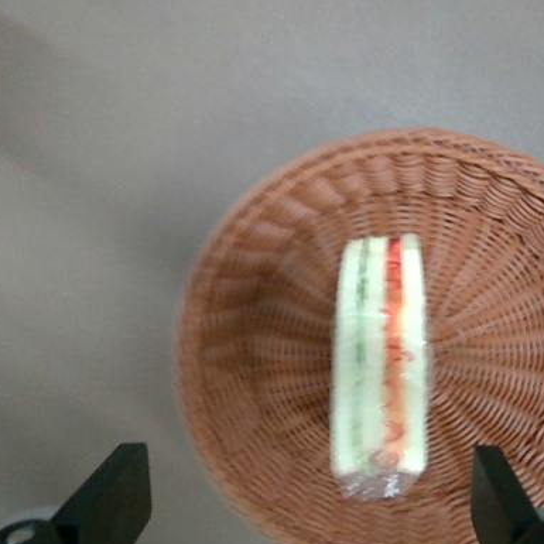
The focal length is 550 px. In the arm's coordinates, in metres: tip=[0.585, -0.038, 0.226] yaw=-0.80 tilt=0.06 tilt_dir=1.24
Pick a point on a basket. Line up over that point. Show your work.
Basket: at (534, 328)
Going straight down, the gripper lands at: (340, 339)
Error right in the image ~ 0.130 m
Error up in the image ~ -0.007 m (measured in the arm's xy plane; from this camera angle, the point appears above the landing spot)
Image right, in the arm's axes = (cos(yaw), sin(yaw)) = (cos(-0.80), sin(-0.80)) = (0.697, -0.717)
Image up, in the arm's axes = (-sin(yaw), cos(yaw)) = (0.717, 0.697)
Move = error right * image right + error up * image up = 0.130 * (0.697, -0.717) + (-0.007) * (0.717, 0.697) = (0.086, -0.098) m
Target = tip + move = (0.585, -0.038) + (0.086, -0.098) = (0.671, -0.136) m
Distance to move = sqrt(0.086**2 + (-0.098)**2) = 0.130 m
Lined up already (within 0.02 m)? 0.130 >= 0.02, so no
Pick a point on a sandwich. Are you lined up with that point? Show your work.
Sandwich: at (380, 363)
Going straight down, the gripper lands at: (340, 339)
Error right in the image ~ 0.023 m
Error up in the image ~ -0.010 m
Image right, in the arm's axes = (cos(yaw), sin(yaw)) = (cos(-0.80), sin(-0.80)) = (0.697, -0.717)
Image up, in the arm's axes = (-sin(yaw), cos(yaw)) = (0.717, 0.697)
Move = error right * image right + error up * image up = 0.023 * (0.697, -0.717) + (-0.010) * (0.717, 0.697) = (0.009, -0.023) m
Target = tip + move = (0.585, -0.038) + (0.009, -0.023) = (0.594, -0.061) m
Distance to move = sqrt(0.009**2 + (-0.023)**2) = 0.025 m
Lined up (within 0.02 m)? 0.025 >= 0.02, so no
